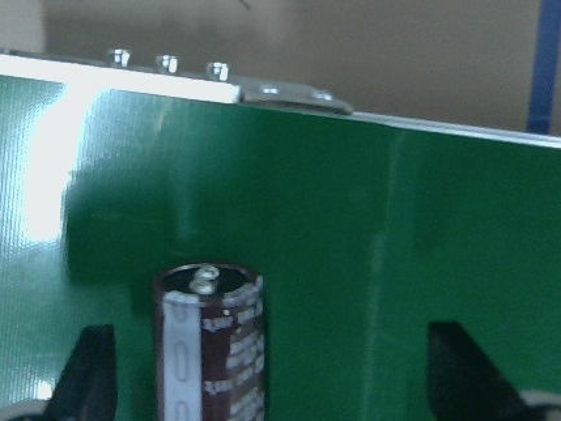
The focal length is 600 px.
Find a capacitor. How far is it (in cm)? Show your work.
Position in the image: (212, 348)
Edges: (156, 351), (264, 351)
Size in the image = 264 - 156 = 108 px
True size ≈ 3.0 cm
Distance from the camera = focal length · true size / size in the image = 600 · 3.0 / 108 = 16.7 cm
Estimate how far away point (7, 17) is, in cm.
23.1
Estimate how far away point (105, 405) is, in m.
0.155
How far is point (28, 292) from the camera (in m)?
0.177
